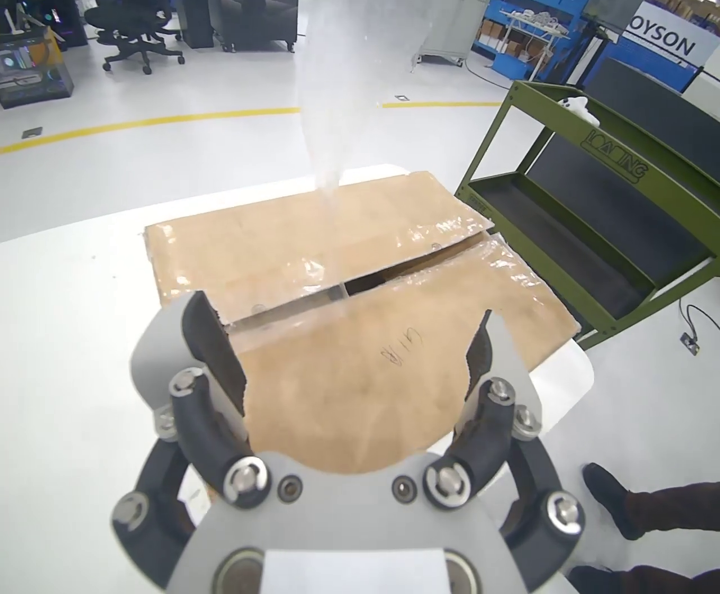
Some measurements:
Can you tell how much farther the camera is from the spot at <94, 76> than from the spot at <275, 430>?
1.84m

Need depth of the spot at <558, 394> from the camera.
0.37m

From the spot at <86, 172>, how far is the spot at <484, 84>?
4.51m

Need depth of the spot at <86, 172> from the camera.
1.36m

the camera and the spot at <276, 400> less than 0.3m apart?
yes

